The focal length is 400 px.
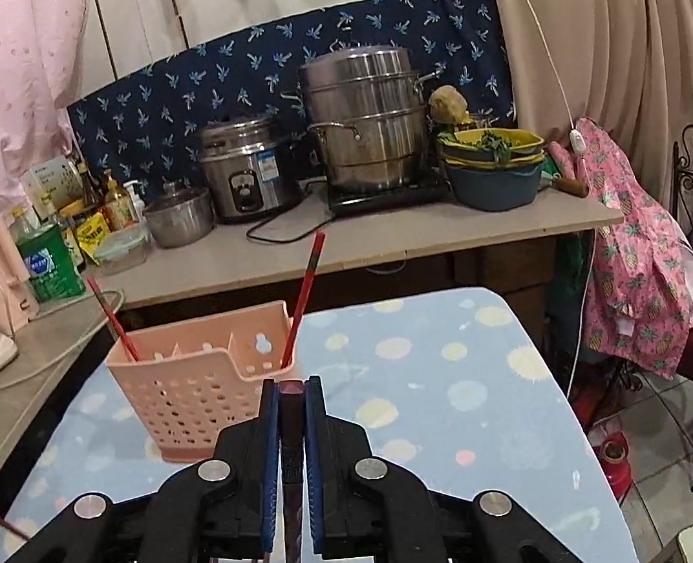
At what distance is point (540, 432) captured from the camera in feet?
1.148

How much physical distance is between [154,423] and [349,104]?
70.4 cm

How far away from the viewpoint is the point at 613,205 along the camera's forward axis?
30.85 inches

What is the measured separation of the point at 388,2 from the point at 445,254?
2.545 feet

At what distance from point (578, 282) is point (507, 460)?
0.697 meters

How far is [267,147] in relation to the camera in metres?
0.933

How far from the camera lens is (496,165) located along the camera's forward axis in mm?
721

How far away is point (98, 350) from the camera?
2.165 ft

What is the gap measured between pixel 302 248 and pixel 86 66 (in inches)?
43.82

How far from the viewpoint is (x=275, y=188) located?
3.200ft

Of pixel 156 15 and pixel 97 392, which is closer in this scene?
pixel 97 392

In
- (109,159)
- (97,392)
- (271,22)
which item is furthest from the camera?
(109,159)

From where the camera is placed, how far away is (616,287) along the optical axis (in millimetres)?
774

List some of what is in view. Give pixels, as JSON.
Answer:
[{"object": "dark red chopstick", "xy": [293, 558]}]

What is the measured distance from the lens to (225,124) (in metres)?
0.912

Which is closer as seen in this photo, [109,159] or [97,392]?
[97,392]

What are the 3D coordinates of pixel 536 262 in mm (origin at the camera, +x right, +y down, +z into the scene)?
(441, -45, 855)

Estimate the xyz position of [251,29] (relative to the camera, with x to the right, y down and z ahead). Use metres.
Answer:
(-0.254, -0.745, 0.986)
